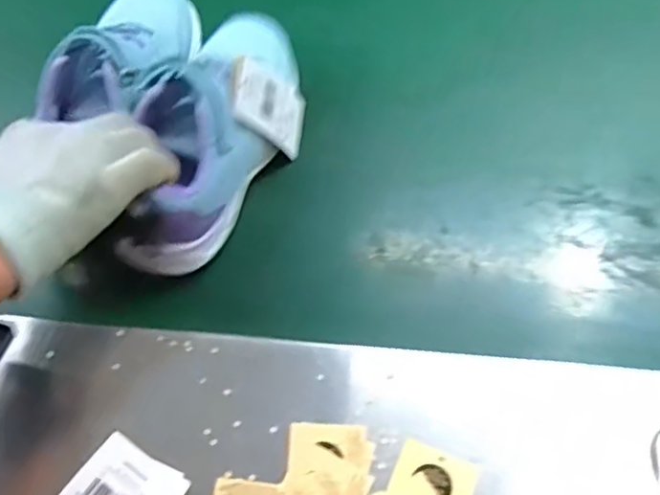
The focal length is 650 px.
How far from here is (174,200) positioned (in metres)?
0.40

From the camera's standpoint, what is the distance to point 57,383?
1.340 feet

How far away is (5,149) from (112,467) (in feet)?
0.61

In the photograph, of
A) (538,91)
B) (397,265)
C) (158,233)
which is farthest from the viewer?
(538,91)

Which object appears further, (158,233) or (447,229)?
(447,229)

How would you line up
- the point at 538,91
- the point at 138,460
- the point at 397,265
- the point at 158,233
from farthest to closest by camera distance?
the point at 538,91, the point at 397,265, the point at 158,233, the point at 138,460

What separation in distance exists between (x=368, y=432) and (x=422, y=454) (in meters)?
0.03

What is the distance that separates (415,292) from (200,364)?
15.9 centimetres

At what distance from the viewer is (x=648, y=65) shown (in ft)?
2.00

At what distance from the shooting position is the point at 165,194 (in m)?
0.39

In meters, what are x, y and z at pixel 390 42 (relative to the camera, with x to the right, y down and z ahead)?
(0.052, -0.178, 0.577)

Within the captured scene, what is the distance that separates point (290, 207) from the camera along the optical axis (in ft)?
1.56

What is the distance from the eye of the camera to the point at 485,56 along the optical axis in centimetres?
59.4

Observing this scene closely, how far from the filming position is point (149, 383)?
38.8 cm

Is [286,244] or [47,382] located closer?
[47,382]

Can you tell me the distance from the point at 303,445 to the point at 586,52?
45.4cm

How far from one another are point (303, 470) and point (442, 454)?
0.08 meters

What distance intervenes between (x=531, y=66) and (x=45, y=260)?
450mm

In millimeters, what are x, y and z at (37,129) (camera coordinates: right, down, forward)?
(-165, -66, 361)

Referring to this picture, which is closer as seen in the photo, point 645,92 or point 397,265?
point 397,265

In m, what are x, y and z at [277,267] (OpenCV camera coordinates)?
(-0.037, 0.014, 0.460)

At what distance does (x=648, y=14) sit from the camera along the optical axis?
2.019 ft

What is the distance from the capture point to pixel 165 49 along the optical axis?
1.563ft
